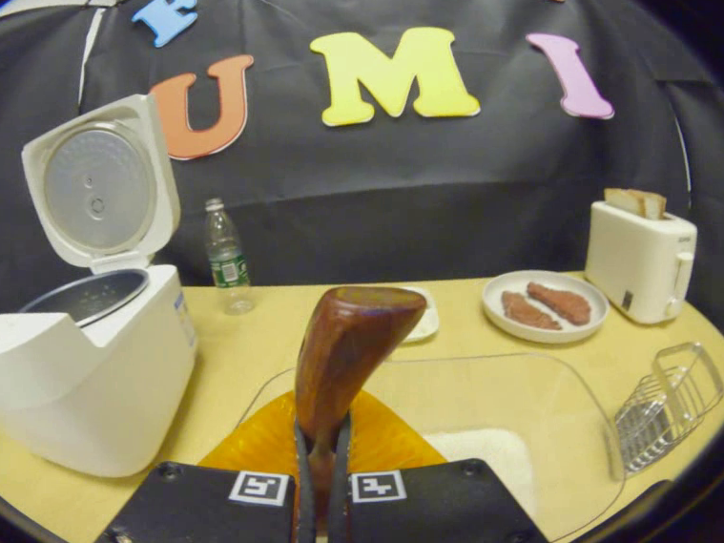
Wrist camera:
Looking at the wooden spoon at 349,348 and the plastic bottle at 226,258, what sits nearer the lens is the wooden spoon.
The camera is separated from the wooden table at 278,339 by 43.0 centimeters.
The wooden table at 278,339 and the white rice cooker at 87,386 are 31.5 centimeters apart.
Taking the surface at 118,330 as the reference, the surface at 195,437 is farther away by 6.8 centimeters.
